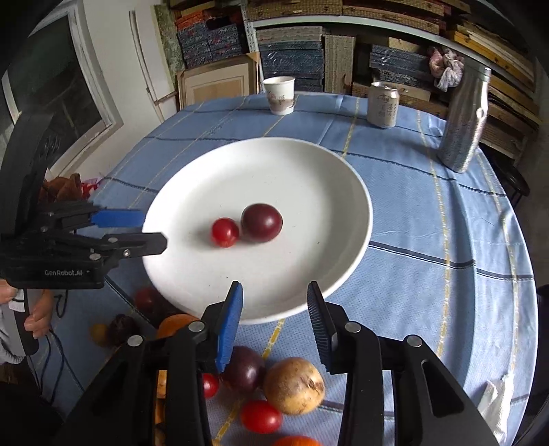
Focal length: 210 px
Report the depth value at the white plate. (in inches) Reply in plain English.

It's 11.3 inches away.

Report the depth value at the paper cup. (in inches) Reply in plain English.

It's 15.2 inches away.

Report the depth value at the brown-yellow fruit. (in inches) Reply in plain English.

It's 4.4 inches away.

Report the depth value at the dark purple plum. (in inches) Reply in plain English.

It's 7.7 inches away.

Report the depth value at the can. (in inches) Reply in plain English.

It's 12.3 inches away.

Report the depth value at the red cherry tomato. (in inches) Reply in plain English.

It's 7.9 inches away.

